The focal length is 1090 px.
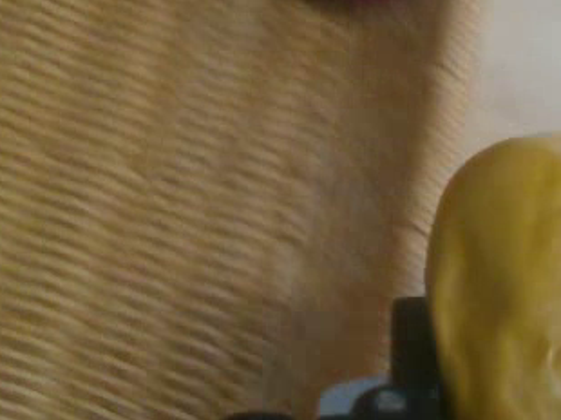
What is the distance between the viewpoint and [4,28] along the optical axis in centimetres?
38.6

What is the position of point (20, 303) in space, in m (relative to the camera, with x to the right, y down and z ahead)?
(-0.082, 0.030, 0.362)

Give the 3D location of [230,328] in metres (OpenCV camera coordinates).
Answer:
(-0.016, 0.038, 0.352)

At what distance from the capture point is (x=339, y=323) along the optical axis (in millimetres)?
343

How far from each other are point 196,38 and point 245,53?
1.8cm

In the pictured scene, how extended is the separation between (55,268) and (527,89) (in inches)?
6.66

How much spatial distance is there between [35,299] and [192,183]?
6.2 cm

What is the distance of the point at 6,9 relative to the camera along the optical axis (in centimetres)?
38.7

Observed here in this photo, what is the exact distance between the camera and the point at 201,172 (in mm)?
366

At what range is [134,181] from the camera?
0.368m

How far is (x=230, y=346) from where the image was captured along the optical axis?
1.150ft

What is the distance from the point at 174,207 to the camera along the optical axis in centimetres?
36.5

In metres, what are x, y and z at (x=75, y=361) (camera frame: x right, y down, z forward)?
(-0.064, 0.047, 0.355)

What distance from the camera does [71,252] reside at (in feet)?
1.196

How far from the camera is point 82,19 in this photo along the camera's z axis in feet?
1.262

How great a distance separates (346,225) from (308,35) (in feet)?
0.231

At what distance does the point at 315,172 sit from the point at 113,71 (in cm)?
7.9

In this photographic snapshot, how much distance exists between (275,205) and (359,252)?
0.111 feet
